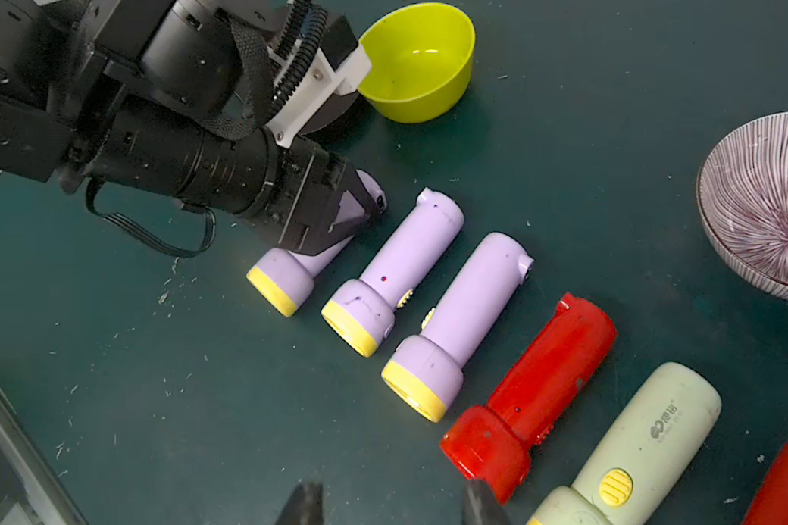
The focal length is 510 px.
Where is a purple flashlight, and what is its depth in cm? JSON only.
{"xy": [422, 372], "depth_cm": 31.2}
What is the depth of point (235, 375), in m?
0.397
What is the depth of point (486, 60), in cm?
49.0
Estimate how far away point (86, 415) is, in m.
0.420
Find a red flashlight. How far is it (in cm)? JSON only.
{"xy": [488, 445], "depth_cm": 28.3}
